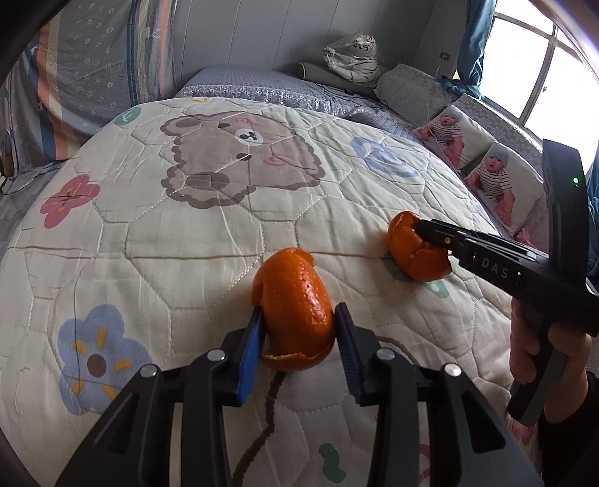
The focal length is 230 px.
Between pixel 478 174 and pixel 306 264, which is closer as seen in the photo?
pixel 306 264

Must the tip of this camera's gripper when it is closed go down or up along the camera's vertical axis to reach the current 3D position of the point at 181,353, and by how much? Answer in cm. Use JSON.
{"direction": "down", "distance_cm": 1.9}

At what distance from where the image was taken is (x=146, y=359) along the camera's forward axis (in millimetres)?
96

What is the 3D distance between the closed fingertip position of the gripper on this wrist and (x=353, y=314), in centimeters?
4.1

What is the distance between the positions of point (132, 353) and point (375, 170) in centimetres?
32.0

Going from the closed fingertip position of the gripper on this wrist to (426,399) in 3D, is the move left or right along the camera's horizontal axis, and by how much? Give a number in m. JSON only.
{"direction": "right", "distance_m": 0.045}

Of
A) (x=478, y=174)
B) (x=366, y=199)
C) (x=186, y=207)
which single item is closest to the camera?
(x=186, y=207)

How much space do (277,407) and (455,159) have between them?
1.291 metres

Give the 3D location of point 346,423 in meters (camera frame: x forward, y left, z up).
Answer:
(0.101, -0.026, -0.093)

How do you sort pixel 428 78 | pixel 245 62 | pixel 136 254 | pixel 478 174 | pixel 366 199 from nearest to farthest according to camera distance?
pixel 136 254, pixel 366 199, pixel 478 174, pixel 428 78, pixel 245 62

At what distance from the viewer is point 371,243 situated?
19.5 centimetres

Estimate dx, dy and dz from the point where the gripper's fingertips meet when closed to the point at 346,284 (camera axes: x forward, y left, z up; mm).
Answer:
(32, -34, 14)

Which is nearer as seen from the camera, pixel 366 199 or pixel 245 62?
pixel 366 199

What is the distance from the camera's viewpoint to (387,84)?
1476 millimetres

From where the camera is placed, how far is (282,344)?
4.10 inches

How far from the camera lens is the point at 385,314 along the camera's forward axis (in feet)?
0.509

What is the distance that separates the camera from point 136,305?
0.112m

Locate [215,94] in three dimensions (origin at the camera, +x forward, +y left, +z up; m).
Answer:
(0.848, 0.403, 0.765)

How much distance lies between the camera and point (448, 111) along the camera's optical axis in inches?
38.06

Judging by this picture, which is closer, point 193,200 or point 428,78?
point 193,200

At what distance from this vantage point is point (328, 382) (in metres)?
0.116

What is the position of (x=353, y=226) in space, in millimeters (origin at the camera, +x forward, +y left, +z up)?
(201, -48, 25)

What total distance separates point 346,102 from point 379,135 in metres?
1.012

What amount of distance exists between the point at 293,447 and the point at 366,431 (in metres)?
0.043

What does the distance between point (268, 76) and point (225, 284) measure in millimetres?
1664

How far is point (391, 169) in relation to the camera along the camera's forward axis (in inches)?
11.78

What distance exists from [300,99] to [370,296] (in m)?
1.177
